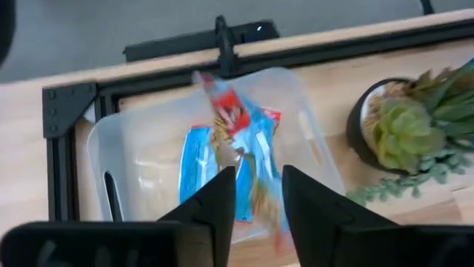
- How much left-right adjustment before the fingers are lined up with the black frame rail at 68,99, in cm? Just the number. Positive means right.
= -21.0
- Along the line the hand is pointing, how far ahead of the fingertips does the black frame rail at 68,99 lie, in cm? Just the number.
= 17.8
